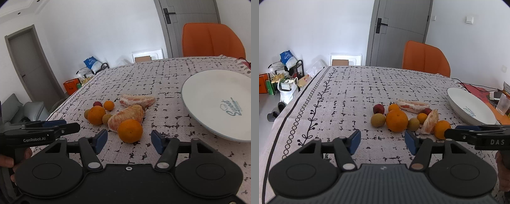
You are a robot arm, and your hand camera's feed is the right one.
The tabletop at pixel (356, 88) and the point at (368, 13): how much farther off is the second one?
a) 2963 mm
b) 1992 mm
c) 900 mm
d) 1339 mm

c

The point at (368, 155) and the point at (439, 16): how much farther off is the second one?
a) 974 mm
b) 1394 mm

a

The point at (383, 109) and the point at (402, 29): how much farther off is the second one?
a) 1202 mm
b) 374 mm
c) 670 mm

a

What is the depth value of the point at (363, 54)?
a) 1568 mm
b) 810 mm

a

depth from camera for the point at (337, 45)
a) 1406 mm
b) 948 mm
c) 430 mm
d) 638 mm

a

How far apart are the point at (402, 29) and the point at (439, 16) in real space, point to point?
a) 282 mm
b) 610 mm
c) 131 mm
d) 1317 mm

b

